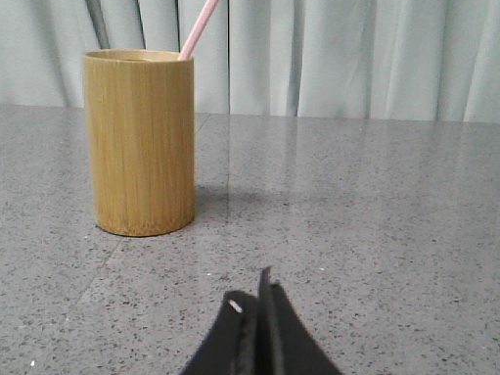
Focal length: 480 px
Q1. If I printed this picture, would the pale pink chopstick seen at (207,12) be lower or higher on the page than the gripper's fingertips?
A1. higher

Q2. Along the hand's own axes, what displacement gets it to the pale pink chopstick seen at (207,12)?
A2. 32 mm to the left, 71 mm up, 263 mm forward

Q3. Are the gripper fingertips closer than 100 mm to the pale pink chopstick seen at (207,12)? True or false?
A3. false

